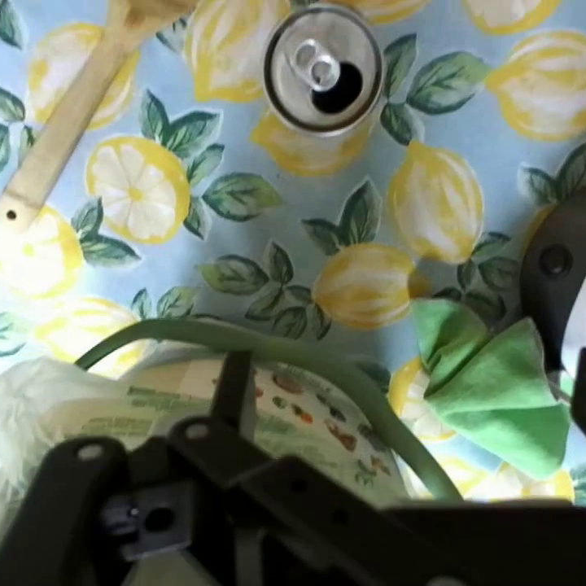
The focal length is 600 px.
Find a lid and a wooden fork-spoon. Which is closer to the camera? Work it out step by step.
Lid: at (321, 66), depth ≈ 26.2 cm
Wooden fork-spoon: at (43, 165), depth ≈ 42.8 cm
Comparison: 26.2 < 42.8
Closer: lid
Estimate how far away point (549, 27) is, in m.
0.394
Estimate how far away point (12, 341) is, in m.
0.486
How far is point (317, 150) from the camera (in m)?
0.426
